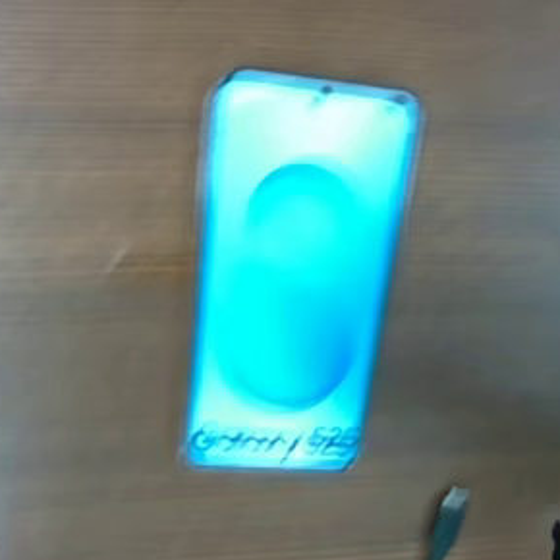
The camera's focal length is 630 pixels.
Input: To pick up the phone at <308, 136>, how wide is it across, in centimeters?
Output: Around 7.0 cm, I'd say.
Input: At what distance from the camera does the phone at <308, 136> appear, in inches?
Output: Close to 8.4 in.
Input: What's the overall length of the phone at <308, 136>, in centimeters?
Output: I'd put the phone at <308, 136> at 14.9 cm.
